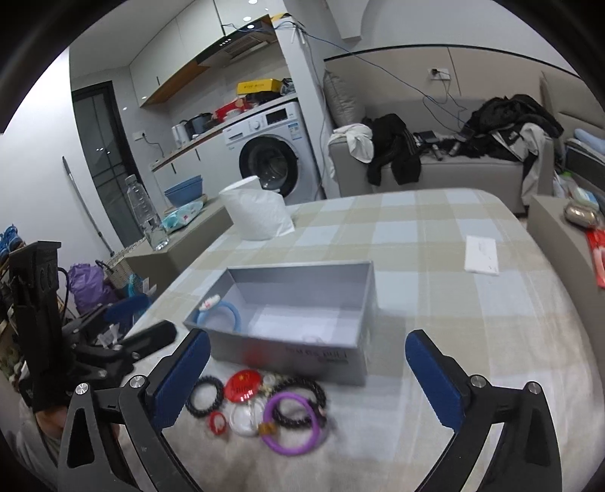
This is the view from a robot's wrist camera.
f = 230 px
How far into the scene is the grey open box, counting from the camera? (Unit: millimeters)
=> 171 millimeters
Estimate how far from the lens the toilet paper roll is. (Unit: millimeters)
=> 466 millimeters
Looking at the toilet paper roll, how wide is it? (Unit: millimeters)
=> 124 millimeters
Tell me the distance between the white card seen at column 481, row 260 and the grey open box seen at column 287, row 354. (Unit: millimeters)
=> 264 millimeters
Let me check the distance from the toilet paper roll seen at column 257, row 212 to the red round badge seen at column 243, row 384. (Unit: millimeters)
=> 352 millimeters
